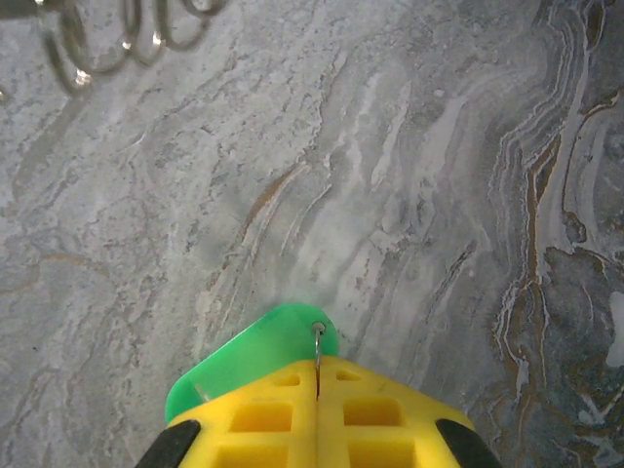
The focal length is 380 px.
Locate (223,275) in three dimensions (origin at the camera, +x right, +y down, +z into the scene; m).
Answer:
(-0.024, 0.011, 0.101)

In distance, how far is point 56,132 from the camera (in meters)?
0.10

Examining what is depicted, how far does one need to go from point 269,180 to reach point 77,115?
54mm

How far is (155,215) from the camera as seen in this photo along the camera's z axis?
101 mm

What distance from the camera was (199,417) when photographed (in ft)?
0.21

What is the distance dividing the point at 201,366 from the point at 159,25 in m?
0.09

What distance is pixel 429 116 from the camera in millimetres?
111

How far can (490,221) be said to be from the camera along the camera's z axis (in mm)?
110

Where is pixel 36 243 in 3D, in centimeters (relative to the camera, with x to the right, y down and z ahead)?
(-7.2, 0.2, 9.7)

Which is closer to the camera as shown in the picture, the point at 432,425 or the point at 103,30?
the point at 432,425

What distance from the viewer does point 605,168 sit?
0.376ft

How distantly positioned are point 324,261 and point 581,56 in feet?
0.34

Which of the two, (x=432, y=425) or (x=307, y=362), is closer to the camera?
(x=432, y=425)

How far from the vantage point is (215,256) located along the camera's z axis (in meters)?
0.10

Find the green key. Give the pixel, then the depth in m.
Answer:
(249,356), 0.097 m

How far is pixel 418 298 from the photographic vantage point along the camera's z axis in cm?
10.6

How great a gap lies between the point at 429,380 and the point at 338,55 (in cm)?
9.5
